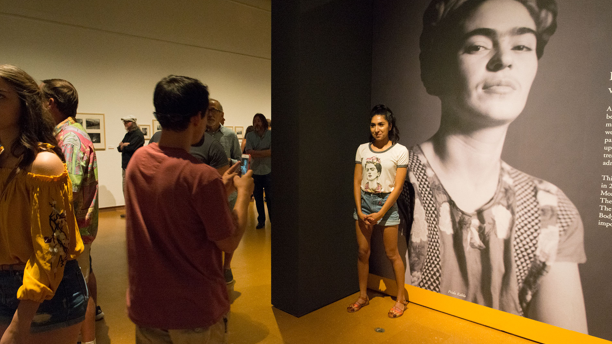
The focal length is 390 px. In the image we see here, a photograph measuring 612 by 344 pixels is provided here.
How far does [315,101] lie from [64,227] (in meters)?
2.36

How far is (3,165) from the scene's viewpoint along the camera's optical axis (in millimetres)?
1378

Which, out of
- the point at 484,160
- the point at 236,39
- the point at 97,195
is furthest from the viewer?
the point at 236,39

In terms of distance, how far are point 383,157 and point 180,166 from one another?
2.44 m

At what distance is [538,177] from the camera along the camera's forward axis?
3.09 meters

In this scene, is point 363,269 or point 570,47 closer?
point 570,47

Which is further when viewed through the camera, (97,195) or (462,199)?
(462,199)

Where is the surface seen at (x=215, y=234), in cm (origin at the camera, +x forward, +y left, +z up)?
(129, 30, -21)

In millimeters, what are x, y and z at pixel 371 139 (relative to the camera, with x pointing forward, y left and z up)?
(3805, -634, 310)

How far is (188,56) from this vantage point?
28.9 ft

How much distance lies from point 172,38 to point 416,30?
21.0 feet

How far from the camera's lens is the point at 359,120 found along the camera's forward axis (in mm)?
3911

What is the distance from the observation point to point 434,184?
3647 mm

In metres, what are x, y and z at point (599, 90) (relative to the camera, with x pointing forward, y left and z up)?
(2.80, -2.09, 0.58)

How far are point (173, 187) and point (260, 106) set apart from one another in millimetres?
9468

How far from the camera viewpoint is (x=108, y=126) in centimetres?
781

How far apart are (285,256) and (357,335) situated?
2.93 feet

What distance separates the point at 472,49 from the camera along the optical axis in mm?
3343

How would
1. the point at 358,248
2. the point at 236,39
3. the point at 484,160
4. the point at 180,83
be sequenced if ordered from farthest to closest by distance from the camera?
the point at 236,39
the point at 358,248
the point at 484,160
the point at 180,83

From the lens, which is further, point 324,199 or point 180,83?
point 324,199

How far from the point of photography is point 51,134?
1478 mm

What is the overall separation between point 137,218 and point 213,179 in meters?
0.31

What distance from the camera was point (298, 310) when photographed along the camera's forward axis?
11.3 ft
